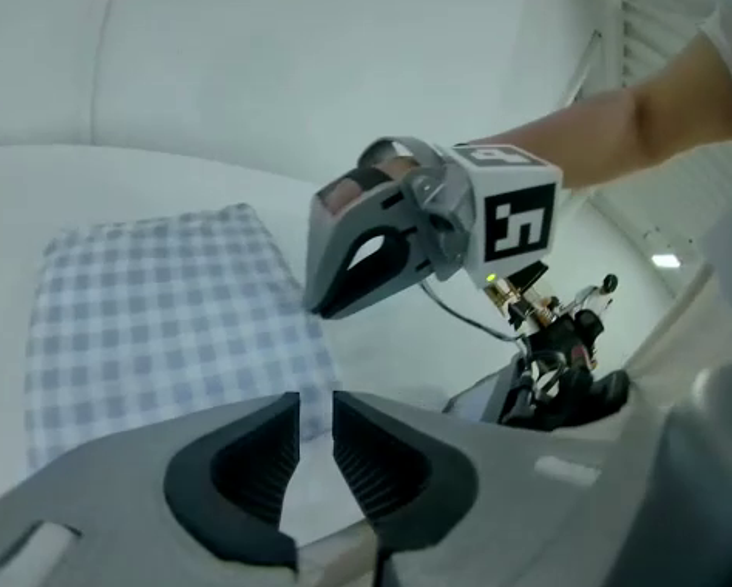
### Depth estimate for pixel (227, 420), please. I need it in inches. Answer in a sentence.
The distance from the camera to pixel (227, 420) is 2.8 inches.

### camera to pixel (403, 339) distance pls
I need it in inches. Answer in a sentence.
Pixel (403, 339) has a depth from the camera of 11.6 inches.

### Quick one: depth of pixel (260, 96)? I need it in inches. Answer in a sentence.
The photo places pixel (260, 96) at a depth of 15.2 inches.

